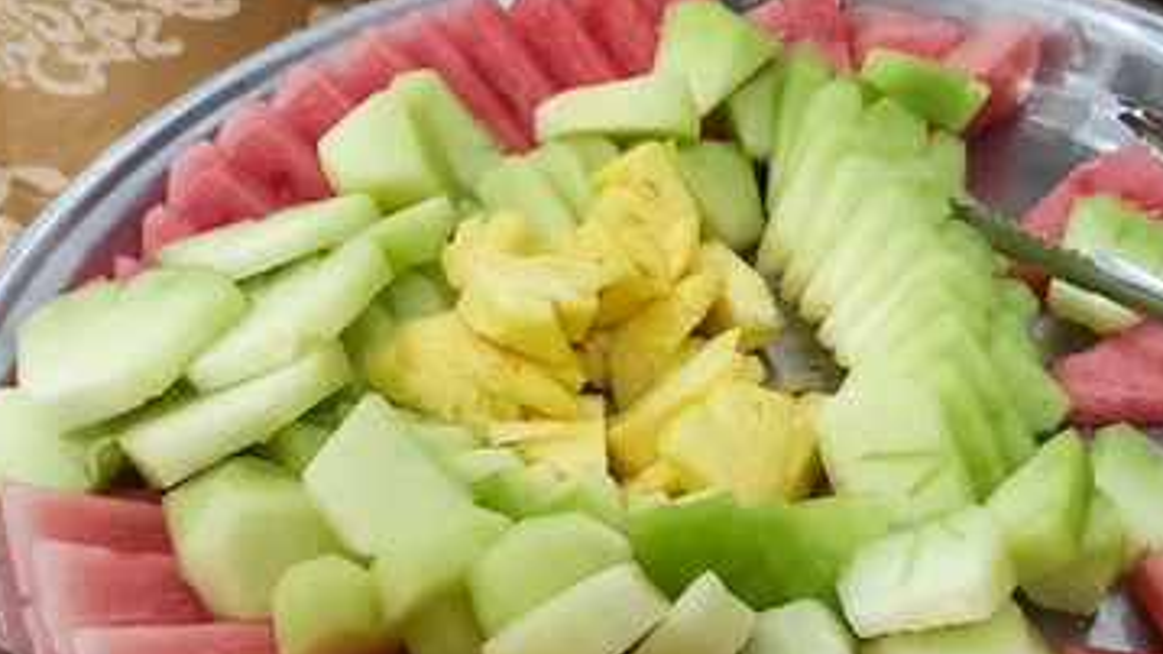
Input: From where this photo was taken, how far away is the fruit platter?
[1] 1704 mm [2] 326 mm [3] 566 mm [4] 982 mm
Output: 3
